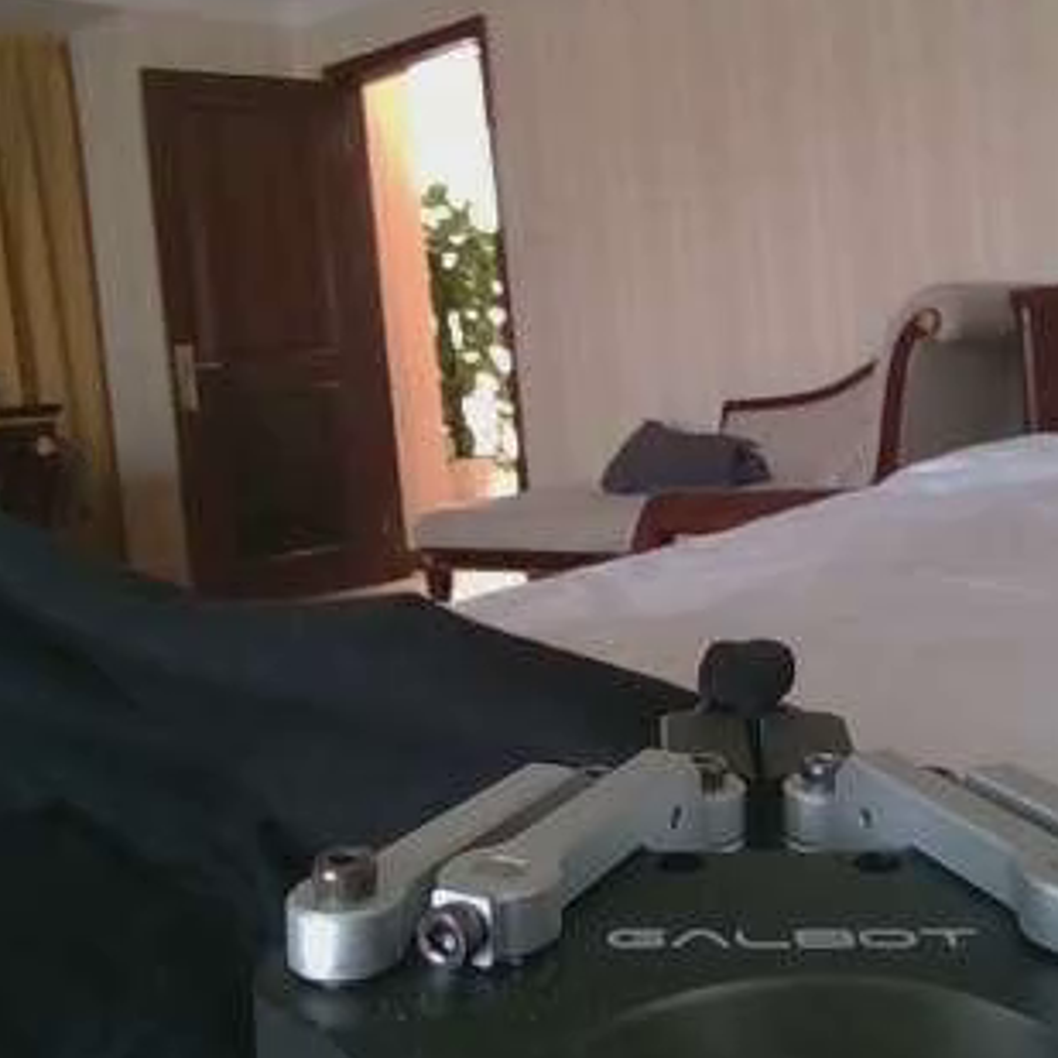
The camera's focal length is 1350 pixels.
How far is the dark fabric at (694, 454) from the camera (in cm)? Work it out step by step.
Physical span ≈ 45.4 cm
Opposite edges: (612, 461), (759, 449)
Span in pixels = √((759 - 612)² + (461 - 449)²) = 147 px
Distance = focal length · physical span / span in pixels = 1350 · 45.4 / 147 = 416.9 cm
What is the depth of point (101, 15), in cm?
493.0
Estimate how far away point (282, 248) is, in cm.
514.6
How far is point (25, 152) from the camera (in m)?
5.130
